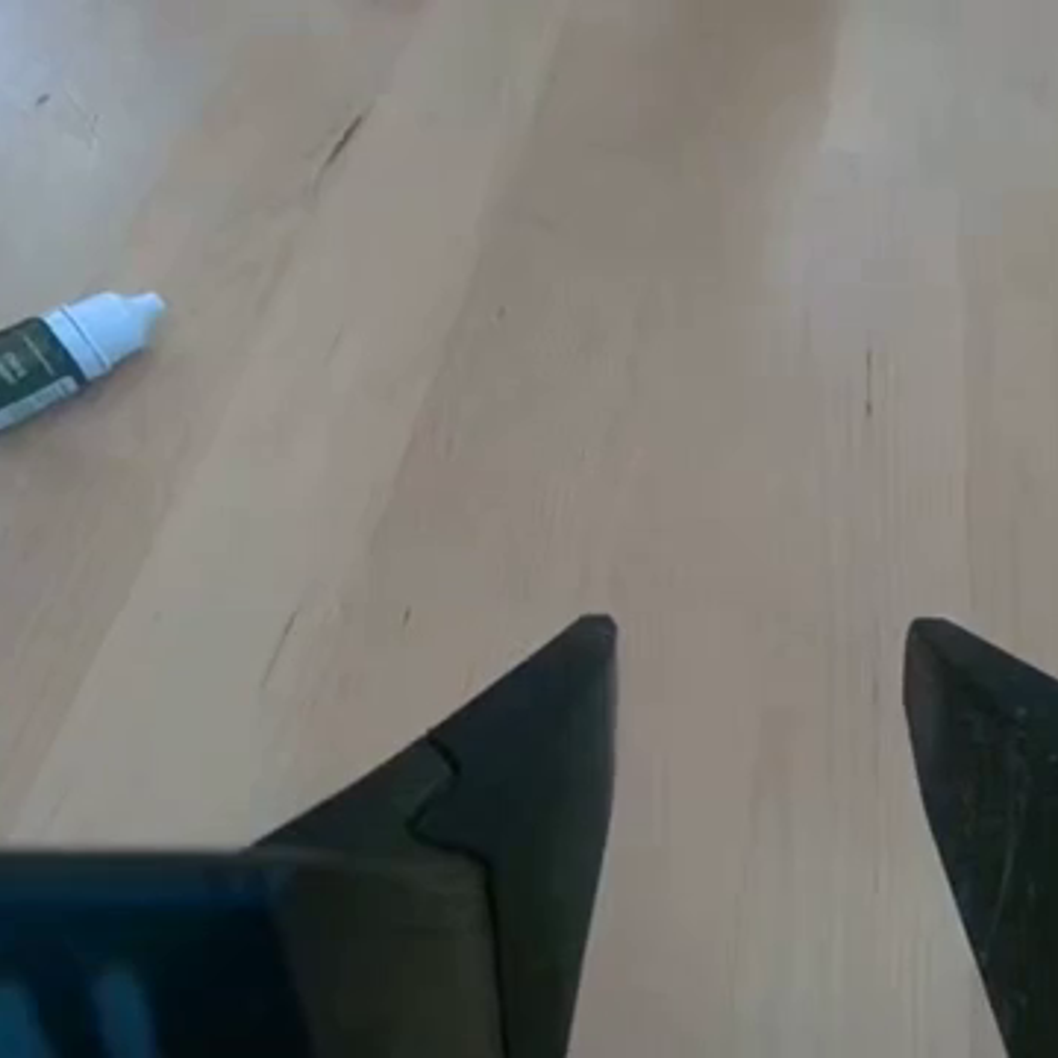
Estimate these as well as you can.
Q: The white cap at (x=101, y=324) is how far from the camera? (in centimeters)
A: 22.0 centimeters
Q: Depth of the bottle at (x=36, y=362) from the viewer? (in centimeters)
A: 21.3 centimeters
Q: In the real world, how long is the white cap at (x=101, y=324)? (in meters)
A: 0.022 meters
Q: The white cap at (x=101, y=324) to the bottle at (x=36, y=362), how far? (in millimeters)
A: 16 millimeters
